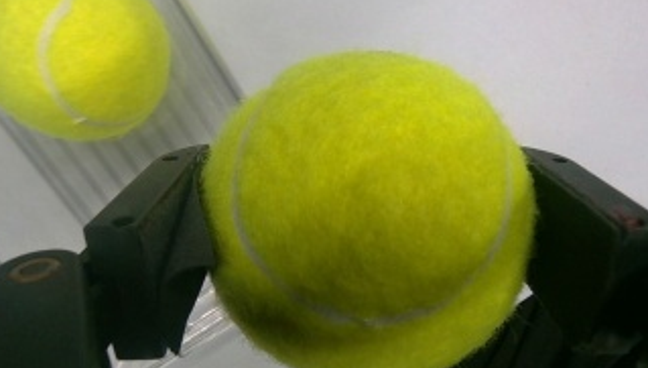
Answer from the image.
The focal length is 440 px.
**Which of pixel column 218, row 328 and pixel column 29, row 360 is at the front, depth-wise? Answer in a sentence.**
It's pixel column 29, row 360.

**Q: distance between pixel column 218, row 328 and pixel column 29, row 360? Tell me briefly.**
Close to 19.6 cm.

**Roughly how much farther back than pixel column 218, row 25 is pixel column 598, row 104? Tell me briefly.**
Roughly 5.0 cm.

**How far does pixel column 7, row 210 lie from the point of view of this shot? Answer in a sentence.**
It's roughly 21.0 cm from the lens.

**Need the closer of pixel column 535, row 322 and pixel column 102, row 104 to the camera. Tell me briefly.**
Pixel column 102, row 104, I think.

